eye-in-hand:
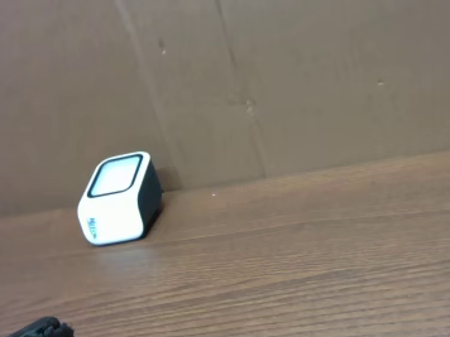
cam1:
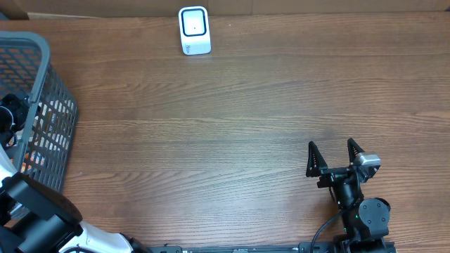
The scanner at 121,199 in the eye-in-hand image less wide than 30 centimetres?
Yes.
